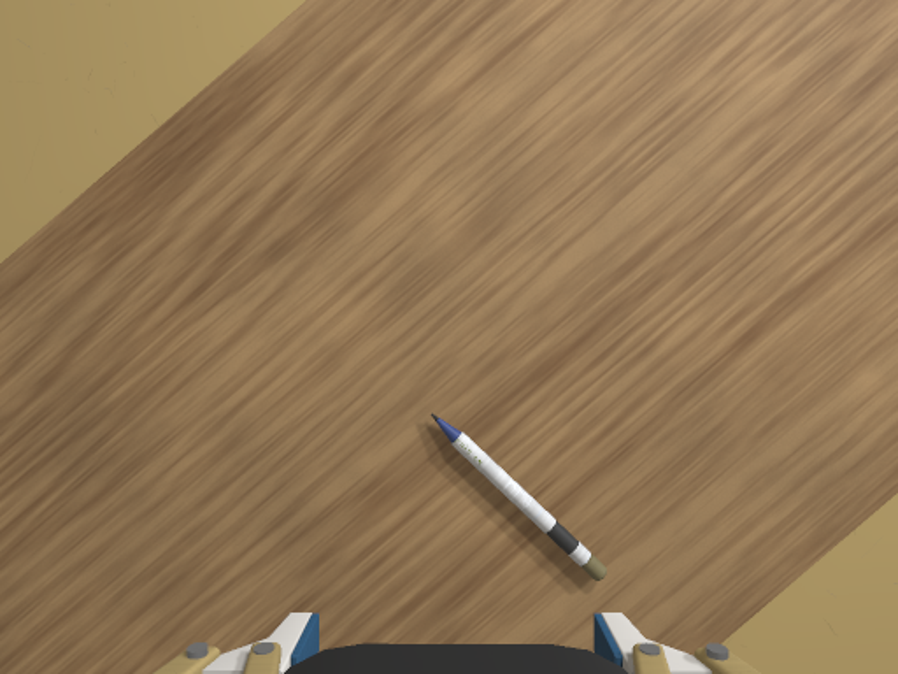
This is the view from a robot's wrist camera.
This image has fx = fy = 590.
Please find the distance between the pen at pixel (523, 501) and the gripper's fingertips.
0.130 m
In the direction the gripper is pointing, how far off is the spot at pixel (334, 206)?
0.136 m
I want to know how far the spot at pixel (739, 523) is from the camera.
0.290 m
